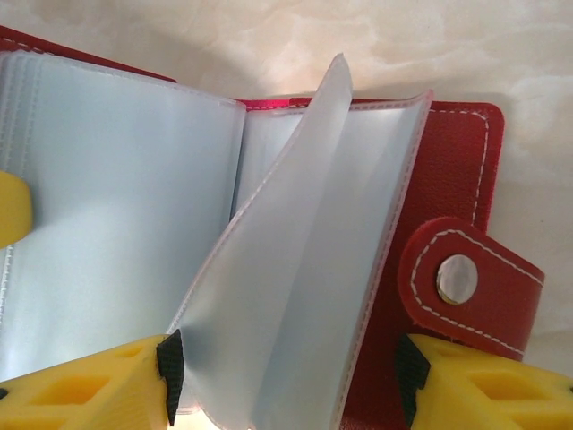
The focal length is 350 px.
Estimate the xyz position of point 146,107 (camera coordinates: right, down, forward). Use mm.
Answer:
(-37, -30, 93)

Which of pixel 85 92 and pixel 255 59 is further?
pixel 255 59

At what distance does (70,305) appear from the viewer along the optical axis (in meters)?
0.10

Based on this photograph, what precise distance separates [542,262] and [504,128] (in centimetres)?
3.5

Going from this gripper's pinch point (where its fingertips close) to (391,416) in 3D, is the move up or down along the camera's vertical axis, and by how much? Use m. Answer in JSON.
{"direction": "down", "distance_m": 0.017}

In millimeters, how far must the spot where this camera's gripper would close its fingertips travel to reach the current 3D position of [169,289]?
39

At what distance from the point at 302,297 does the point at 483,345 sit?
4.1 cm

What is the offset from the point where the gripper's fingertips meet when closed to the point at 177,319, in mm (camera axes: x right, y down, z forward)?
(-31, -8, 4)

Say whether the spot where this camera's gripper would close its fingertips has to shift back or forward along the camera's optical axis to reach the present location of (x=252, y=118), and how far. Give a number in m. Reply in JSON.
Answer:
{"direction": "forward", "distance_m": 0.023}

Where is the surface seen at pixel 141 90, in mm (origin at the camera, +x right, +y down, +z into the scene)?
(-38, -34, 92)

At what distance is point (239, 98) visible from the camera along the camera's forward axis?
12.2 centimetres

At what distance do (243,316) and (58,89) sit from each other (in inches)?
2.87

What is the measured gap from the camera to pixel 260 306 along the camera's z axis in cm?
8.8

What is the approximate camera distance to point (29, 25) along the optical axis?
0.16m

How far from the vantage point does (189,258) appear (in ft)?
0.34

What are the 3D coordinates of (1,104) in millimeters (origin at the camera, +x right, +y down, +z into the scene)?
(-68, -27, 83)

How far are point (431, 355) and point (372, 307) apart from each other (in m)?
0.02

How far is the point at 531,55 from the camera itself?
3.62 inches

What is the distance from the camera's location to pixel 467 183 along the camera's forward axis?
8.7cm

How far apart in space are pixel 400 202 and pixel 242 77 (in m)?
0.07

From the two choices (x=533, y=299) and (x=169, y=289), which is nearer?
(x=533, y=299)

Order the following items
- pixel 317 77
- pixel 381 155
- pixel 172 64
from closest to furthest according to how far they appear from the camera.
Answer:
pixel 381 155
pixel 317 77
pixel 172 64

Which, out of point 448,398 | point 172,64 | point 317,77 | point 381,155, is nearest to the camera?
point 448,398

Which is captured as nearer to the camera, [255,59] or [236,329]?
[236,329]

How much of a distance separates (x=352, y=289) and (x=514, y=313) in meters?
0.04

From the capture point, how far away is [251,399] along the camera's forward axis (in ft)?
0.30

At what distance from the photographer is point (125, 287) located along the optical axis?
10.0 cm
